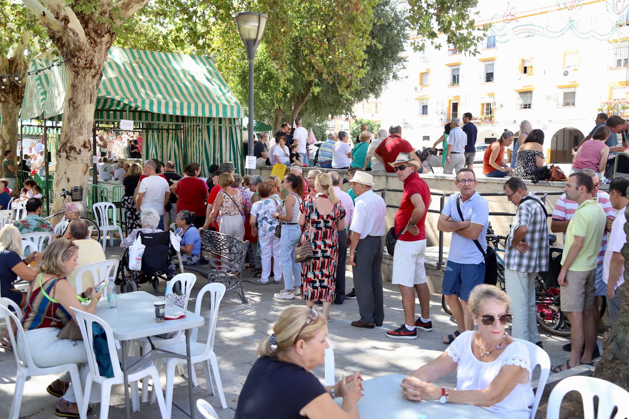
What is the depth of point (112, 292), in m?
4.570
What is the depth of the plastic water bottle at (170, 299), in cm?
434.0
